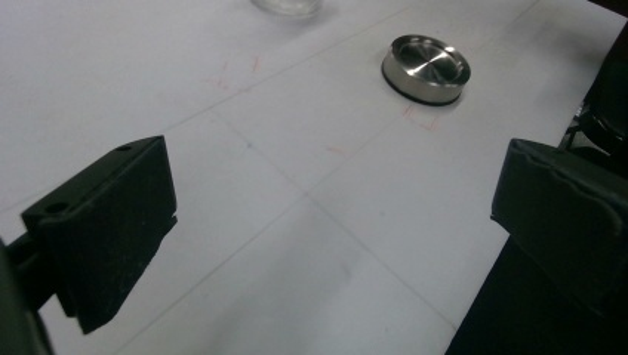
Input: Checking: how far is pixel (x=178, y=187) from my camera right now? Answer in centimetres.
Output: 18.0
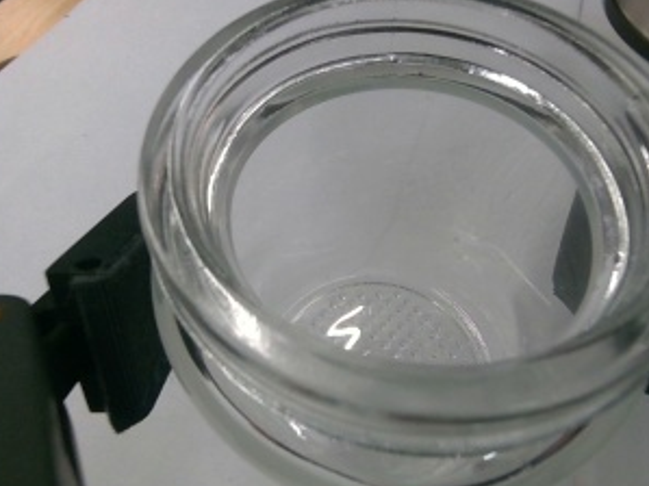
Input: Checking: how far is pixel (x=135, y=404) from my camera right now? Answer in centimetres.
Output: 8.3
